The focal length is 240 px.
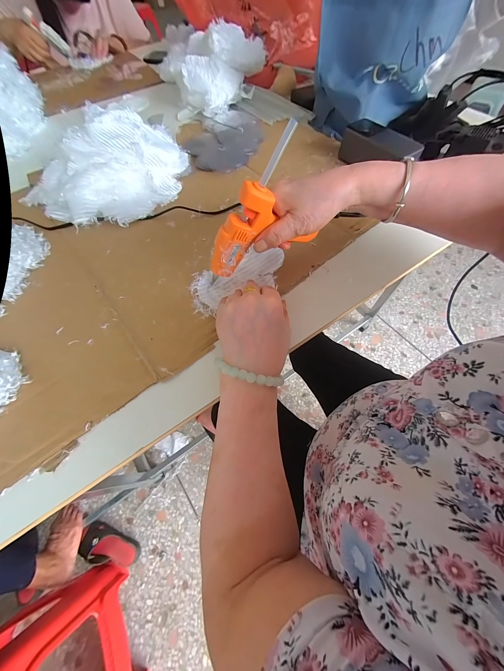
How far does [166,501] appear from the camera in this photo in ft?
3.003

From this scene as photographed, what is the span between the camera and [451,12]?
331 mm

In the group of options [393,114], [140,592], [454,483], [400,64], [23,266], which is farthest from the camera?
[140,592]

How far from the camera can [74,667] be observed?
0.750m

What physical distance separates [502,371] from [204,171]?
1.725 ft

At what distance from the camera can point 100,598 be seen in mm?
708

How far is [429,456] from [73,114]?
3.389ft

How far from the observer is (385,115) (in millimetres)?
471

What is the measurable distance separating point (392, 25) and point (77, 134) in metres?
0.519

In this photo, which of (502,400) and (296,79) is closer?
(502,400)

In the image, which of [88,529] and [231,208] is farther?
[88,529]

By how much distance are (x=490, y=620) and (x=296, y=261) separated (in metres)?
0.335

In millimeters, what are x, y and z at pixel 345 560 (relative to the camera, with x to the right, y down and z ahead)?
(55, 133, 140)

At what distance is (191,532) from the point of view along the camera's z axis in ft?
2.844

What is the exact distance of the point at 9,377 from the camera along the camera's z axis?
0.263 m

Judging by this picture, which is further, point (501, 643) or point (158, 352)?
point (158, 352)

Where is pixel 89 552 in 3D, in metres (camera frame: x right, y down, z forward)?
(-0.556, 0.745, 0.811)

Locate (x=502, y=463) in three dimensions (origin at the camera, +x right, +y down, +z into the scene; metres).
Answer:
(0.151, 0.078, 0.143)

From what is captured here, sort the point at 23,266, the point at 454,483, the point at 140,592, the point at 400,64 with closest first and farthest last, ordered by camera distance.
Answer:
the point at 454,483 → the point at 23,266 → the point at 400,64 → the point at 140,592

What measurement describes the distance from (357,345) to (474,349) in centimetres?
100.3

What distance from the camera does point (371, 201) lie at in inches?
9.89

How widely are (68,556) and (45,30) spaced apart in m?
1.653

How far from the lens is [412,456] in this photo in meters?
0.172
